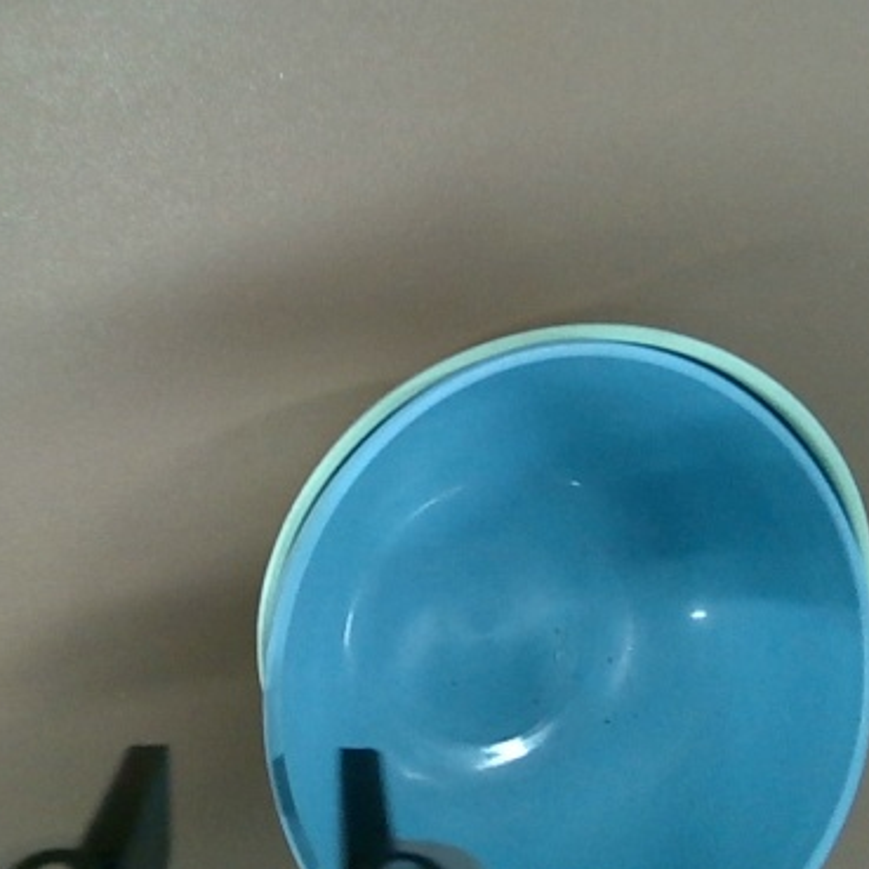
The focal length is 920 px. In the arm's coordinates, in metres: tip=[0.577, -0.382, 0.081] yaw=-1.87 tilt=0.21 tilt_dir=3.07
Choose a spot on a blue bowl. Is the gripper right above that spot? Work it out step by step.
Blue bowl: at (585, 662)
Spot straight below the gripper: (254, 627)
Error right in the picture ≈ 0.088 m
Error up in the picture ≈ -0.016 m
Picture right, in the arm's axes = (cos(yaw), sin(yaw)) = (cos(-1.87), sin(-1.87)) = (-0.295, -0.956)
Picture up, in the arm's axes = (-sin(yaw), cos(yaw)) = (0.956, -0.295)
Move = error right × picture right + error up × picture up = 0.088 × (-0.295, -0.956) + (-0.016) × (0.956, -0.295) = (-0.041, -0.079) m
New position = tip + move = (0.577, -0.382) + (-0.041, -0.079) = (0.536, -0.461) m
Length of the move = √((-0.041)² + (-0.079)²) = 0.089 m
Lined up (within 0.02 m)? 0.089 ≥ 0.02, so no
